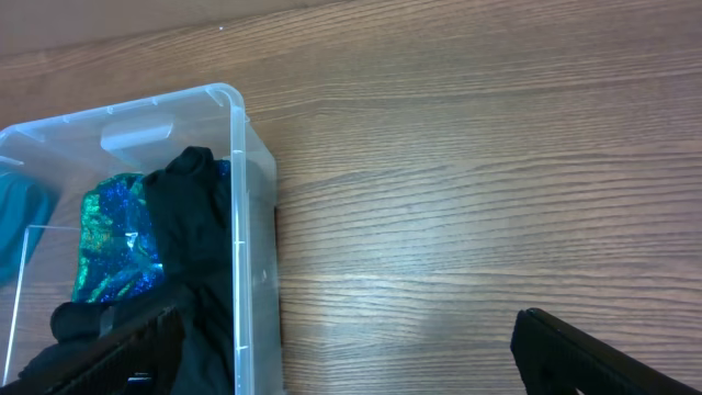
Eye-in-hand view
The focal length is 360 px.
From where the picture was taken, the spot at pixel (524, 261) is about 14.6 inches away.
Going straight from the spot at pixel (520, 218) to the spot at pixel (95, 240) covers 18.4 inches.
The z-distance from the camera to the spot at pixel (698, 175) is 14.3 inches.
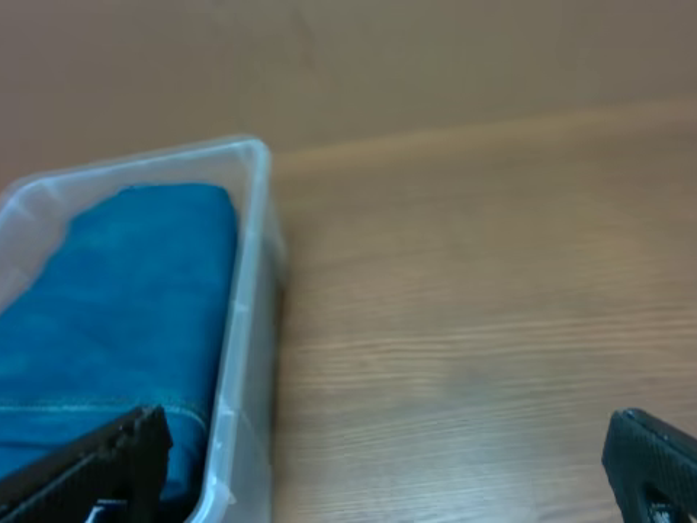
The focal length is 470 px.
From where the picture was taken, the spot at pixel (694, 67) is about 24.8 inches away.
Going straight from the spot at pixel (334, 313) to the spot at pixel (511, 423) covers 8.1 inches.
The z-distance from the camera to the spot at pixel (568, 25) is 23.8 inches.
